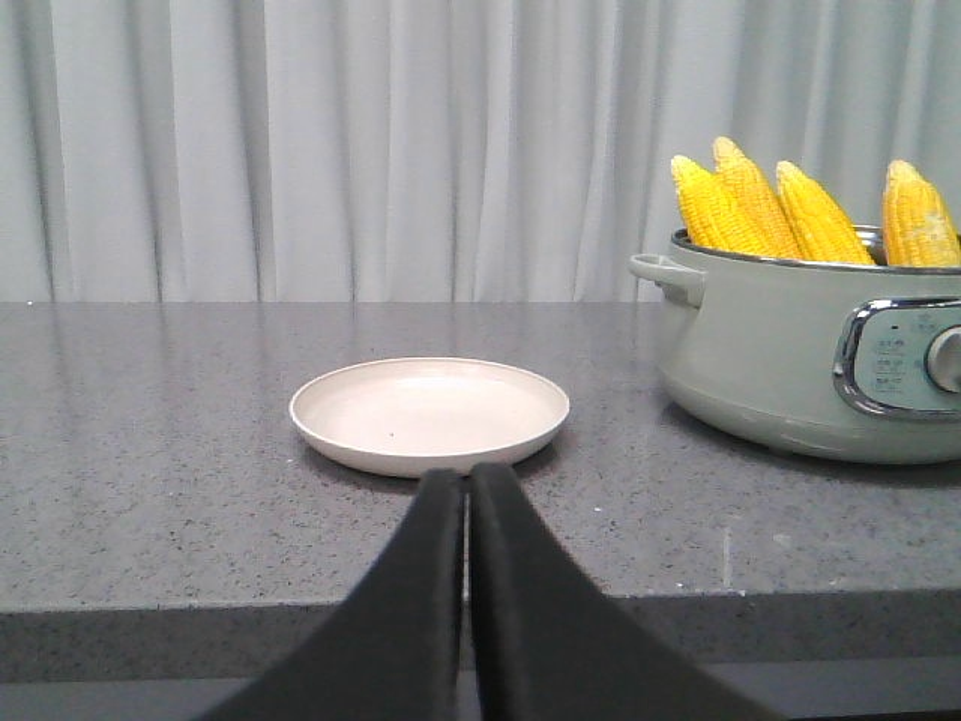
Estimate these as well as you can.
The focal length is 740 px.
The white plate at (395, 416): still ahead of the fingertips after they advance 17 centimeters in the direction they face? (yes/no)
Yes
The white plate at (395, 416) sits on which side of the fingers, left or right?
left
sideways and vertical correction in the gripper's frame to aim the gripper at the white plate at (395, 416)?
4.5 centimeters to the left / 19.2 centimeters down
